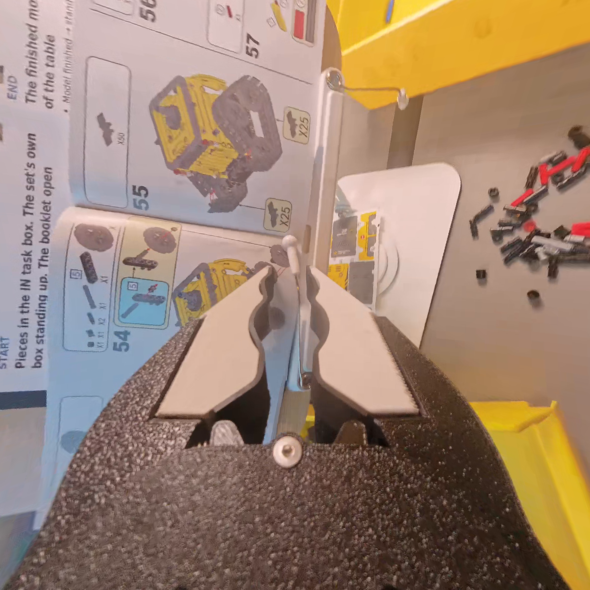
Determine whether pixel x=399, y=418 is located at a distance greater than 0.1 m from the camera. No
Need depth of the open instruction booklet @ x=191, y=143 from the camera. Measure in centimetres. 13.8
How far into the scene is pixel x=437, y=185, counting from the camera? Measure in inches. 10.1
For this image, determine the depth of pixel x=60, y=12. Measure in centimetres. 11.8
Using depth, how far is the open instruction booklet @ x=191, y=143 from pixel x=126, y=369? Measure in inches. 5.0
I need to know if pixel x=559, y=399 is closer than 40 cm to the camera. Yes
